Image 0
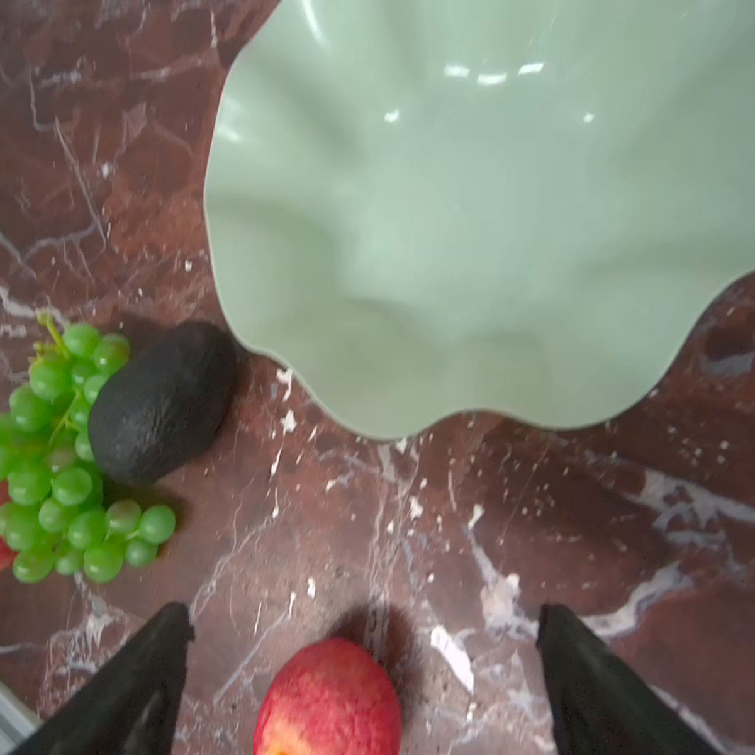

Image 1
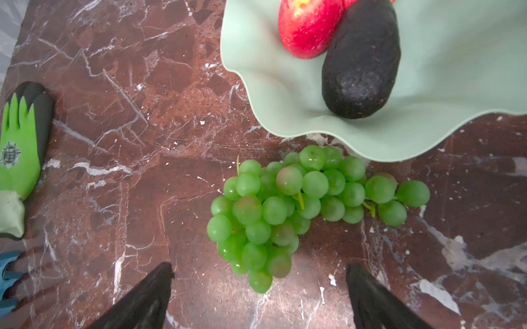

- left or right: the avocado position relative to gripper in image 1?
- Right
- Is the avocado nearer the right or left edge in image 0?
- Left
